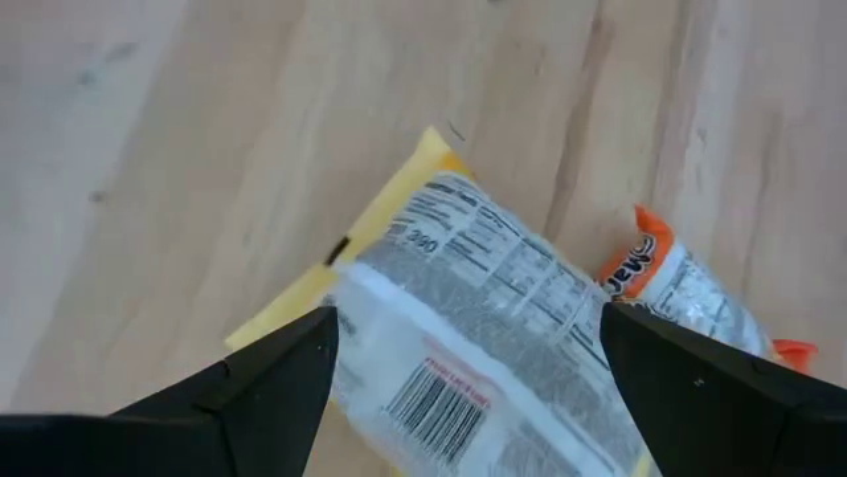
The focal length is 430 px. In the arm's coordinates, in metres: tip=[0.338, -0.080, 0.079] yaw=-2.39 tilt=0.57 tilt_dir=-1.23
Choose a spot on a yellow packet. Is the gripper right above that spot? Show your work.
Yellow packet: pixel (490, 330)
Going straight down, the gripper lands at: (429, 316)
Error right in the image ≈ 0.021 m
Error up in the image ≈ -0.004 m
Image right, in the arm's axes = (cos(yaw), sin(yaw)) = (cos(-2.39), sin(-2.39)) = (-0.731, -0.683)
Image up, in the arm's axes = (-sin(yaw), cos(yaw)) = (0.683, -0.731)
Move = error right × image right + error up × image up = 0.021 × (-0.731, -0.683) + (-0.004) × (0.683, -0.731) = (-0.018, -0.011) m
New position = tip + move = (0.338, -0.080) + (-0.018, -0.011) = (0.320, -0.091) m
Distance to move = √((-0.018)² + (-0.011)²) = 0.021 m
Lined up (within 0.02 m)? 0.021 ≥ 0.02, so no
